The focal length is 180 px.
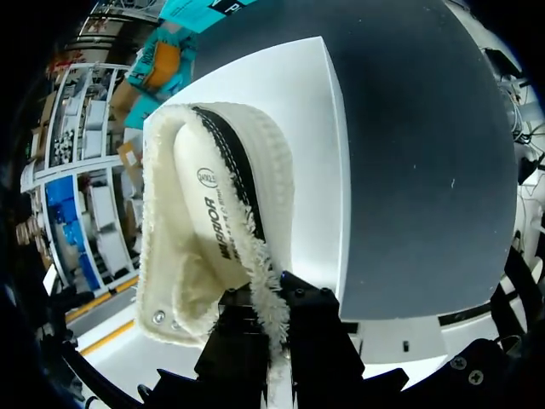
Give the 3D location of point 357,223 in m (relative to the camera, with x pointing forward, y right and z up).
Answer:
(0.253, 0.120, -0.022)

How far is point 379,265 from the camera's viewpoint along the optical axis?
0.249 m

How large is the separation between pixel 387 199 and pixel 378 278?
13.3 centimetres

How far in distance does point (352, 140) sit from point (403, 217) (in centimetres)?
13.7

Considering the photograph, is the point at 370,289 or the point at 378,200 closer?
the point at 378,200

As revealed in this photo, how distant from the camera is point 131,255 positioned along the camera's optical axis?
157.6cm

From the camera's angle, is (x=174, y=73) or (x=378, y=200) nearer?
(x=378, y=200)

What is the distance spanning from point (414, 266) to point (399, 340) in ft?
2.070

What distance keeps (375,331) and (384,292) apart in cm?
58.7

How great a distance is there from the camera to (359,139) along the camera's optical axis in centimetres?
22.5

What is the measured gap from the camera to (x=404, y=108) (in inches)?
7.19

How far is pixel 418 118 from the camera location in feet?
0.578

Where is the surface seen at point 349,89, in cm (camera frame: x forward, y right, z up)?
(21.0, 10.7, 18.0)

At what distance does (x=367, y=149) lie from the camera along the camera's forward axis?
0.224 m

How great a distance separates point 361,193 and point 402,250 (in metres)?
0.114

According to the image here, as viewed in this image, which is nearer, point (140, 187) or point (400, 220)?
point (400, 220)

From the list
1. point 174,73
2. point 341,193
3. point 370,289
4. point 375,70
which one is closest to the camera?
point 341,193

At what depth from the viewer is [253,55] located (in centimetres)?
12.1

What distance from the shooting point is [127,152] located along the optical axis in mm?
1117

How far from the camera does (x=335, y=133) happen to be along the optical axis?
11.4cm

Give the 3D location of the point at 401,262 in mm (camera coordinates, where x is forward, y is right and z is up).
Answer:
(232, 200, -86)

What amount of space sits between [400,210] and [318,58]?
225 mm

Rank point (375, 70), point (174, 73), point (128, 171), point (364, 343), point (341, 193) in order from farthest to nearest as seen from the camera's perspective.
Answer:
point (128, 171) > point (174, 73) > point (364, 343) > point (375, 70) > point (341, 193)
